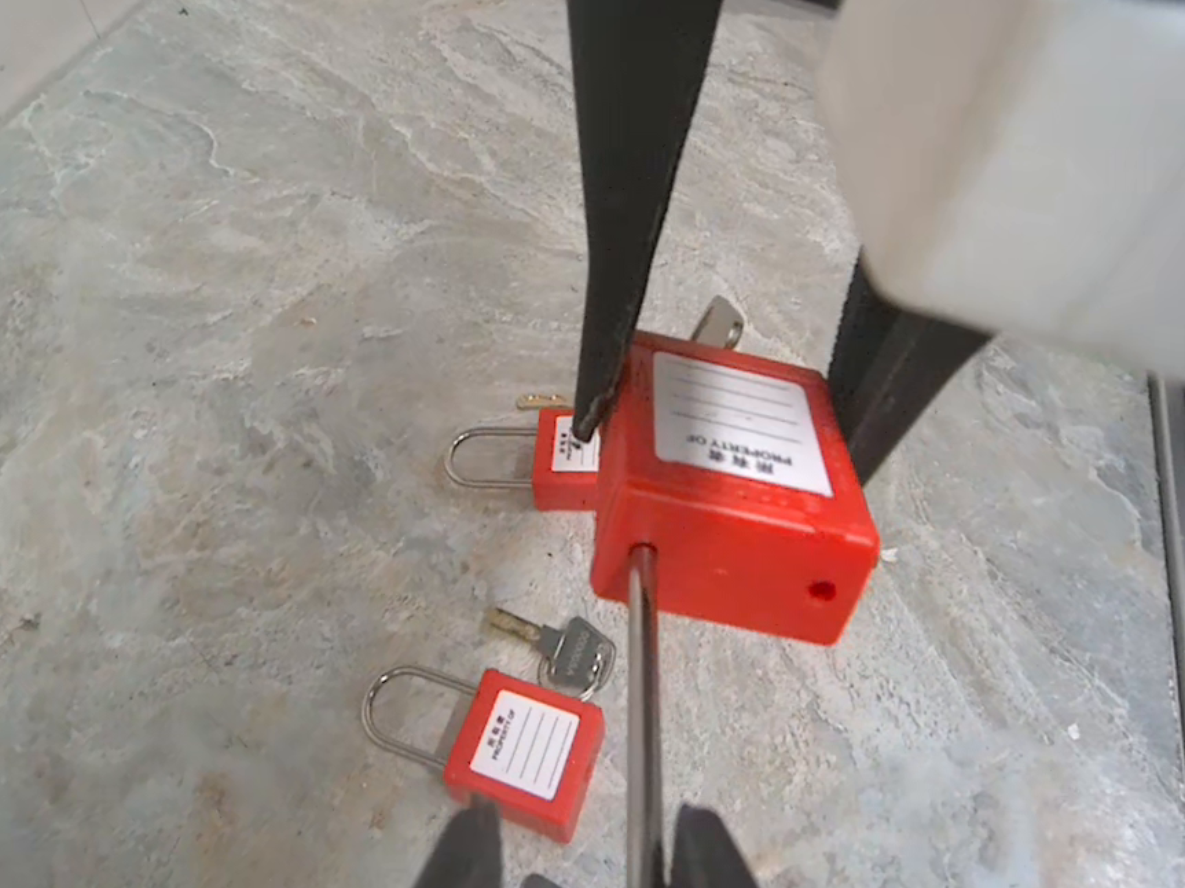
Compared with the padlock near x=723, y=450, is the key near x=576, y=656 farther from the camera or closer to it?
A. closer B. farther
B
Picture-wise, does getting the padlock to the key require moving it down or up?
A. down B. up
A
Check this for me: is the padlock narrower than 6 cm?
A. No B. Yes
B
